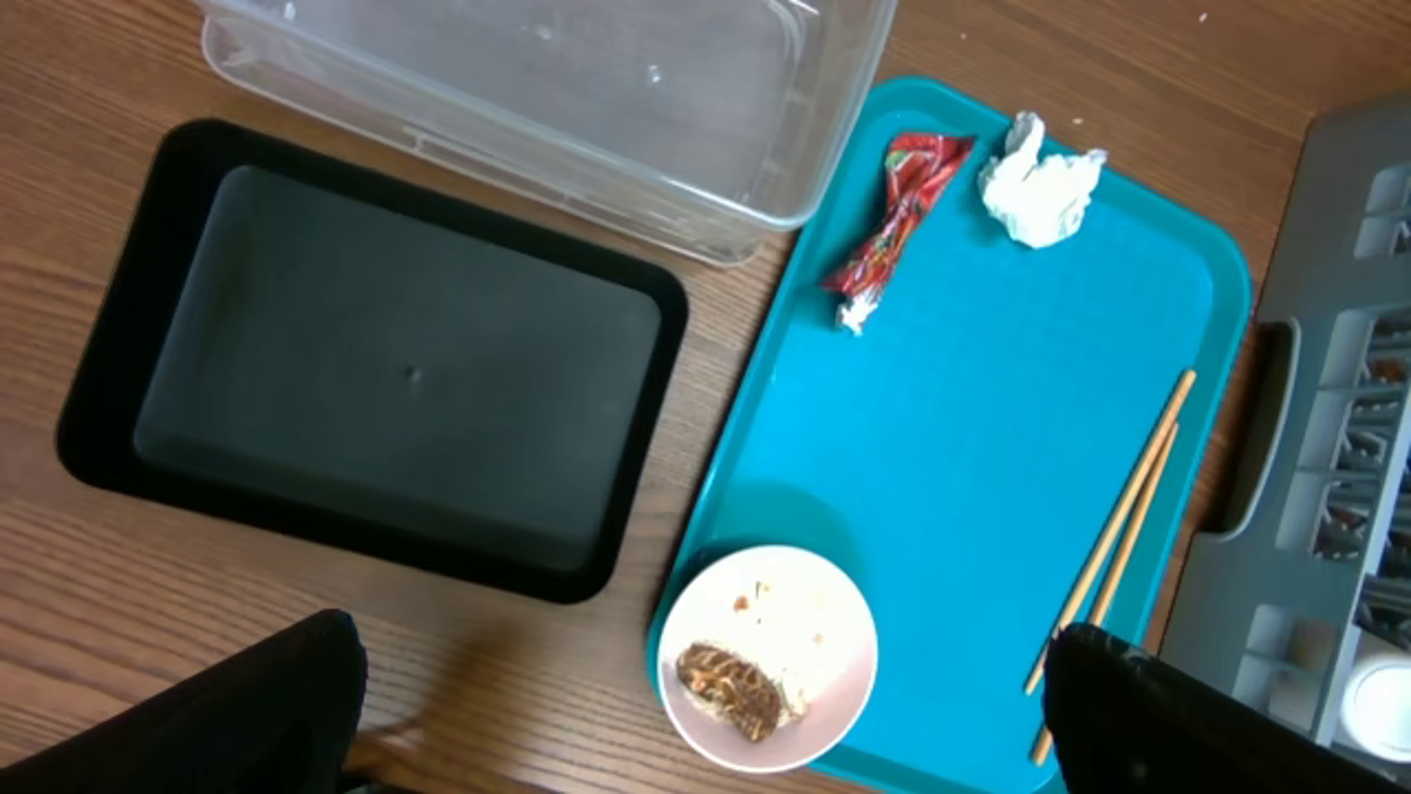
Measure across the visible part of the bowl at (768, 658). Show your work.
True span ≈ 12.1 cm
Edge pixels: (658, 659), (876, 659)
Span in the image = 876 - 658 = 218 px
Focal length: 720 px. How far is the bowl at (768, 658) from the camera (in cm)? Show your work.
Depth = focal length · true span / span in the image = 720 · 12.1 / 218 = 40.0 cm
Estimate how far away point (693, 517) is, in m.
0.410
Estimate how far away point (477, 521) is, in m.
0.398
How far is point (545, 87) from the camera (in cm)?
40.8
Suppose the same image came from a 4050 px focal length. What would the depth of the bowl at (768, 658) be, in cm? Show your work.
Depth = focal length · true span / span in the image = 4050 · 12.1 / 218 = 224.8 cm
